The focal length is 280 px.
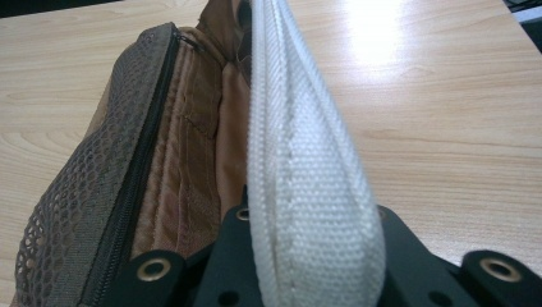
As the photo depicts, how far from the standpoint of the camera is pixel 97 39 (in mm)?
345

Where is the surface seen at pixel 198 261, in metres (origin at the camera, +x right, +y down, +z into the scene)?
(-0.016, 0.024, 0.061)

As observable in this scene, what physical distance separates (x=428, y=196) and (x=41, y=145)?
0.289m

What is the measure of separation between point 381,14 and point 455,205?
7.55 inches

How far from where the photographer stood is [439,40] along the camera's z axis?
0.703 feet

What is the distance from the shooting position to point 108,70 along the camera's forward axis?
0.287m

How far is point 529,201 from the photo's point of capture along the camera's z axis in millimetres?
130

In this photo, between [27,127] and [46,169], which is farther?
[27,127]

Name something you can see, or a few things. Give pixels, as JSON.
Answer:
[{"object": "zip", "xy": [146, 156]}]

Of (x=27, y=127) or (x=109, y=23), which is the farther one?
(x=109, y=23)

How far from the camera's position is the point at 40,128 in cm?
24.7

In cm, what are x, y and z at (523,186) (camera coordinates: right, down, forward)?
(12.4, 1.6, 13.5)

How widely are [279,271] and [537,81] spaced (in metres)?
0.215

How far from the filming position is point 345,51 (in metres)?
0.228

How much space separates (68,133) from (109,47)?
0.139 metres

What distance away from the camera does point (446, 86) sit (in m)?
0.184

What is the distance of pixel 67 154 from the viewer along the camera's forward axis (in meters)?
0.217

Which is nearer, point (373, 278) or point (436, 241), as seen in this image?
point (373, 278)
